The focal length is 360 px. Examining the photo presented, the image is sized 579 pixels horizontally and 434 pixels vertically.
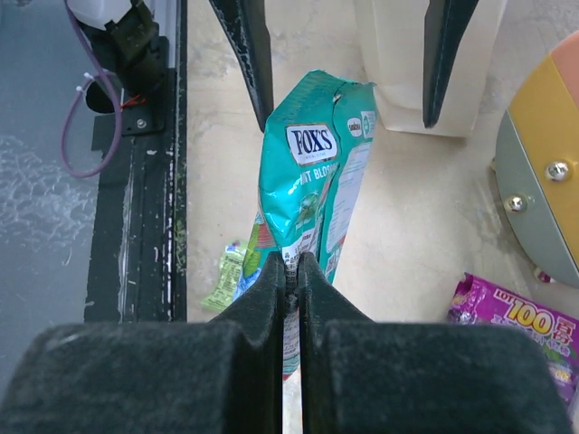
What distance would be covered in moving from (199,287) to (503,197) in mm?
402

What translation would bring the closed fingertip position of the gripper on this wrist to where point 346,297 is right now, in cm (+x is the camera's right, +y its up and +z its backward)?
(6.5, -7.8, -29.1)

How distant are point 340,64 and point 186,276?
0.407 metres

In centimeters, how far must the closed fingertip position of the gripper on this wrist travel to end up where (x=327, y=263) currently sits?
3.1

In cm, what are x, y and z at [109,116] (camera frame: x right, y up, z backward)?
(-29.6, 16.9, -56.2)

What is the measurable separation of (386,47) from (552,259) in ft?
0.957

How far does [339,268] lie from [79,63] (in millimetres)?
575

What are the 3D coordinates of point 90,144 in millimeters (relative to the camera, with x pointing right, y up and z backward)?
(-320, 121, -547)

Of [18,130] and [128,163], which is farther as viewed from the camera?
[18,130]

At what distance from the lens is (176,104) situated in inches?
22.48

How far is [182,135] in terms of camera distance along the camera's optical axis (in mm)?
549

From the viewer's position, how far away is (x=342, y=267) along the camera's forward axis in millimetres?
455

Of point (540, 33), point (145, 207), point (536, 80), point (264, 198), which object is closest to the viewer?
point (264, 198)

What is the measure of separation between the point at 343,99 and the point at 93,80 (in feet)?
1.936

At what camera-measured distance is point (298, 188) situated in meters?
0.125

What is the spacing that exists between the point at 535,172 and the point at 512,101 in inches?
3.45

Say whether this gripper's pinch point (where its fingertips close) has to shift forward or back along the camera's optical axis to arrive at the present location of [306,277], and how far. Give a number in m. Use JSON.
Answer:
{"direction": "back", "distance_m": 0.037}

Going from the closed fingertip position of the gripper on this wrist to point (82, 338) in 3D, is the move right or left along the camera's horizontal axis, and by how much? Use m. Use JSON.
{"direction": "left", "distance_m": 0.019}

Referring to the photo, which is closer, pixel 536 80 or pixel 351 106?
pixel 351 106

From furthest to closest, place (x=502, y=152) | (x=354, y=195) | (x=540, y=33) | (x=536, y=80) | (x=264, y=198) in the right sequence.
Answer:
(x=540, y=33), (x=502, y=152), (x=536, y=80), (x=354, y=195), (x=264, y=198)

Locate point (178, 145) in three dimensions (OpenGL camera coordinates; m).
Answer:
(-0.179, 0.117, -0.542)

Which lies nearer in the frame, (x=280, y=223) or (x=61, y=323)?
(x=280, y=223)

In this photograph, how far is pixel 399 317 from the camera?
0.427 metres

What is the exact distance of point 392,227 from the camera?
18.46 inches

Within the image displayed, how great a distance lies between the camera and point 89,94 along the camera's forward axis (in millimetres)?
579

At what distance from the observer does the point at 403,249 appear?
0.457 meters

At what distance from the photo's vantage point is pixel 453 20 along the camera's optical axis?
5.68 inches
